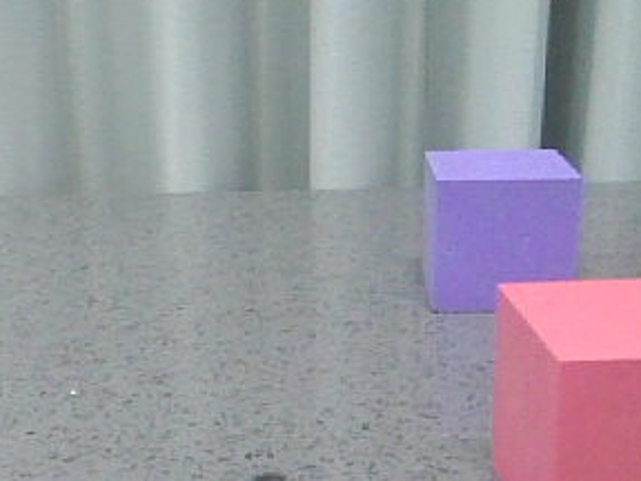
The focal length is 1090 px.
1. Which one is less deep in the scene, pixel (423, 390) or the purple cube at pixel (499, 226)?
Pixel (423, 390), I think.
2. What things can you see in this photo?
A purple cube, a pinkish-red cube, a speckled grey surface and a pale curtain are in view.
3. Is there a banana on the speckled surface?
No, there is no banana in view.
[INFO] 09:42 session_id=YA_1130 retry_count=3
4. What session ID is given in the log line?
YA_1130
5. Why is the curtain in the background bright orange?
It isn't orange; it's pale grey-green.
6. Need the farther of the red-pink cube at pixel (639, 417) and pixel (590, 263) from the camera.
Pixel (590, 263) is further away.
